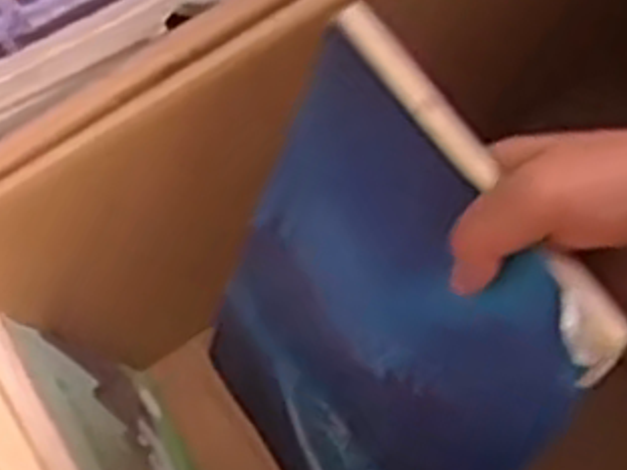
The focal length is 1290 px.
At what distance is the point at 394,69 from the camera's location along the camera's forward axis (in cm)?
44.6

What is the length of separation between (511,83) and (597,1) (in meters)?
0.089

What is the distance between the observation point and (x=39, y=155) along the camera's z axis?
1.807 feet

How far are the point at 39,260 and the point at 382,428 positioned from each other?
0.684ft

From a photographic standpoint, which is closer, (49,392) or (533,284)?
(533,284)

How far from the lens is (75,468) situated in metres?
0.592

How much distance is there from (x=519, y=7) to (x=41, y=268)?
327 mm

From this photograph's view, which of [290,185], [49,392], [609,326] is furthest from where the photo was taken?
[49,392]

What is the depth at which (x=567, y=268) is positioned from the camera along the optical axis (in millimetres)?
411

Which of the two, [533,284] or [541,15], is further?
[541,15]

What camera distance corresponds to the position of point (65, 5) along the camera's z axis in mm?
546

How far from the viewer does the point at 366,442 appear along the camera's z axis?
526 millimetres

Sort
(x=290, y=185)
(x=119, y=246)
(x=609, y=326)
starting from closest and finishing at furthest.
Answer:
(x=609, y=326)
(x=290, y=185)
(x=119, y=246)

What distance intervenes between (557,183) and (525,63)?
42.0cm

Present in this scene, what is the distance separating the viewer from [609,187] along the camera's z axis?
39.6 cm

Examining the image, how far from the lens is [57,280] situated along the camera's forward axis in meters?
0.657

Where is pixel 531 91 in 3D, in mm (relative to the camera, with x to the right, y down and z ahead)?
(139, -92, 825)

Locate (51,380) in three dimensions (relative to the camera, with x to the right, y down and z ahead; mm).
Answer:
(-128, 71, 629)

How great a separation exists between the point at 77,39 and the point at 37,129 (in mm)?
43

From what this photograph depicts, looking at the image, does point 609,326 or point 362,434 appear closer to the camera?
point 609,326

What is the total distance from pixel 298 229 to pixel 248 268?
4.4 centimetres

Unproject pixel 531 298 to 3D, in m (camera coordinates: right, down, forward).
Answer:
(0.071, 0.021, 0.423)

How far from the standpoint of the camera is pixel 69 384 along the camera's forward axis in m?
0.649
